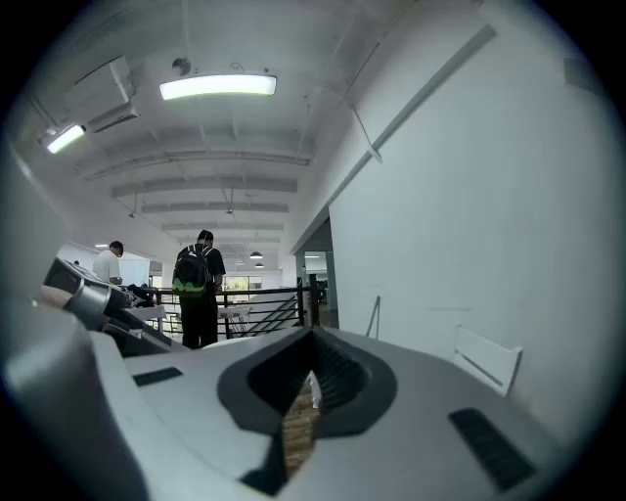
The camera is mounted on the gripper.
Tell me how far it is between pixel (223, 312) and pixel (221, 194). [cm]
331.3 centimeters
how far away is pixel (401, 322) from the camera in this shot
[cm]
84.5 centimeters
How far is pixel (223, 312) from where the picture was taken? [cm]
173.1 centimeters
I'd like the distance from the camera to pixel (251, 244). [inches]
206.6 inches
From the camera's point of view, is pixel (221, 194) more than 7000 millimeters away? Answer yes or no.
no
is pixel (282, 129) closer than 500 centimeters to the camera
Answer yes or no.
yes
